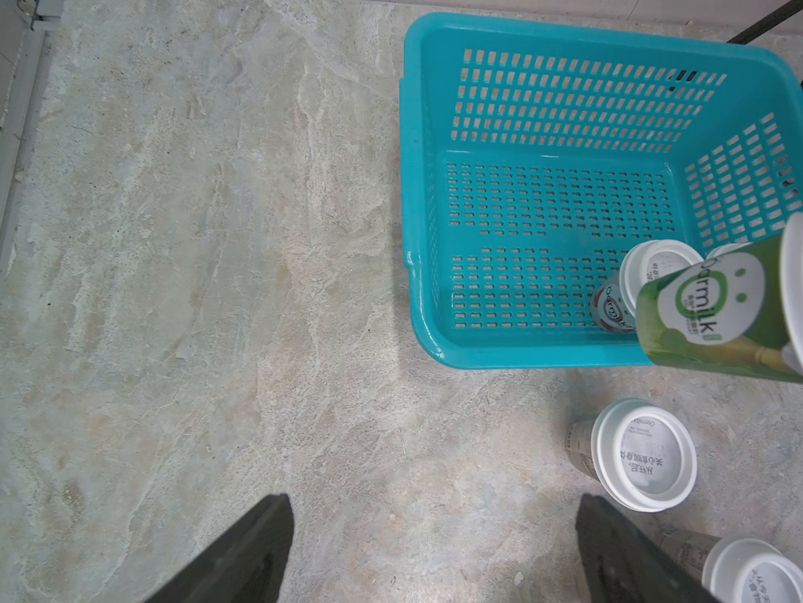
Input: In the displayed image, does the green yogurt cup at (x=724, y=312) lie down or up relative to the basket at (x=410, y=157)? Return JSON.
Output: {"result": "down"}
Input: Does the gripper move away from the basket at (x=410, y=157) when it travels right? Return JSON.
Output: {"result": true}
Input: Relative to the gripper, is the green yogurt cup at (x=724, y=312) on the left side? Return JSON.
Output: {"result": false}
